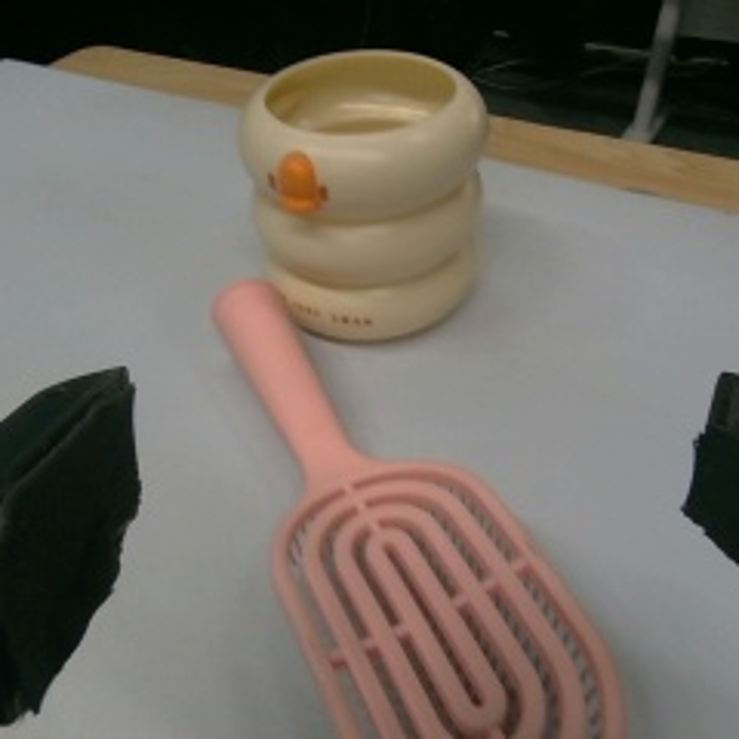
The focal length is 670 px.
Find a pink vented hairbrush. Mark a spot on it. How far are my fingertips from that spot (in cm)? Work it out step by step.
Where the fingertips would meet: at (399, 408), depth: about 11.2 cm
Pink vented hairbrush: at (454, 648), depth: about 18.0 cm
Ahead = object depth - fingertip depth = 18.0 - 11.2 = 6.8 cm
Right of the fingertips: about 2.0 cm
Down from the fingertips: about 6.9 cm
Straight-line distance = sqrt(ahead^2 + right^2 + down^2) = sqrt(6.8^2 + 2.0^2 + 6.9^2) = 9.9 cm
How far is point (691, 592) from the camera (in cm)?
21.6
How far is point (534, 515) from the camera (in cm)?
24.1
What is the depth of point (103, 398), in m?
0.082
